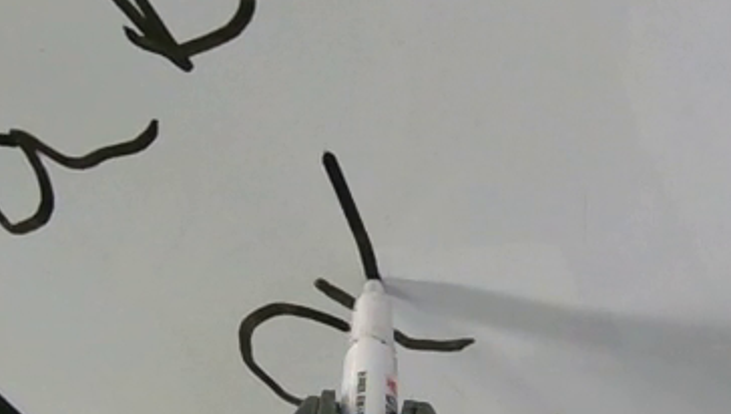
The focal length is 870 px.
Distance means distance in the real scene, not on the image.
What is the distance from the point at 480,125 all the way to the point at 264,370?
0.256 ft

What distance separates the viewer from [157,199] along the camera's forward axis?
193 millimetres

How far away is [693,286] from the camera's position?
0.578 ft

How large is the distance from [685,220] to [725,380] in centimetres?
3.9

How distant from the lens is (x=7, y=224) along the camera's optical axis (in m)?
0.202

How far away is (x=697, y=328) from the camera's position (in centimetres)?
17.9

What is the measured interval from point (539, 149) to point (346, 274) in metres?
0.050

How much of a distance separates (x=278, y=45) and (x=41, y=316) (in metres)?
0.090

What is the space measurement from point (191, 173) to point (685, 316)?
109mm

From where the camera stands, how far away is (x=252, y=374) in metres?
0.205

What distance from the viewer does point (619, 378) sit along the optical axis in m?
0.187

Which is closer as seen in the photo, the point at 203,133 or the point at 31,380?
the point at 203,133

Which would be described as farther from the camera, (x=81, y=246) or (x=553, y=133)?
(x=81, y=246)

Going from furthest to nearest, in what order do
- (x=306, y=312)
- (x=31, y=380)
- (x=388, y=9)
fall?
(x=31, y=380) > (x=306, y=312) > (x=388, y=9)

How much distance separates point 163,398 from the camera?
21.2 centimetres

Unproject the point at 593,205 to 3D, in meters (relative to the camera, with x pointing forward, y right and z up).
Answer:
(0.174, 0.046, 0.000)

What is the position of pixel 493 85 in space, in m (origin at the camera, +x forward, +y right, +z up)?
(0.170, 0.025, 0.023)

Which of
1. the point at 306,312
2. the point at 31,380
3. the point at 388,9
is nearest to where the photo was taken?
the point at 388,9

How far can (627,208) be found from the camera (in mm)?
173

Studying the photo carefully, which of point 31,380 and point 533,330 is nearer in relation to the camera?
point 533,330

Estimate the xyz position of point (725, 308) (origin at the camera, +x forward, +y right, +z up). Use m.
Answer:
(0.176, 0.075, -0.021)

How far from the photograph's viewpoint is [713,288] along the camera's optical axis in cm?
17.5
